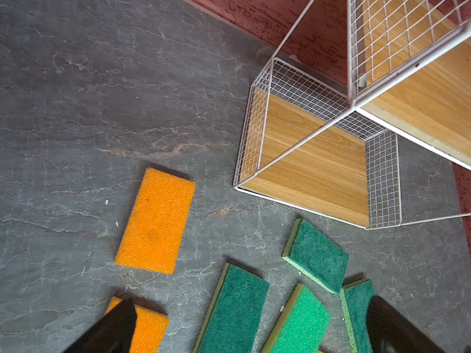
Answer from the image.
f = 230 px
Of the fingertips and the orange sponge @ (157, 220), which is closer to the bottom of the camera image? The fingertips are closer to the bottom edge than the orange sponge @ (157, 220).
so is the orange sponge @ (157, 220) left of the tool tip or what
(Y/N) Y
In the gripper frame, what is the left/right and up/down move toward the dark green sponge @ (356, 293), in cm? It's 18.7 cm right and 26.4 cm down.
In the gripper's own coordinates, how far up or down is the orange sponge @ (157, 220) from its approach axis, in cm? Shift 9.2 cm down.
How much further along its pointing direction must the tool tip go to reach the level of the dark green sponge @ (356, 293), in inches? Close to 8.5 in.
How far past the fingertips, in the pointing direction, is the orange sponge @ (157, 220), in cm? Approximately 18.5 cm.
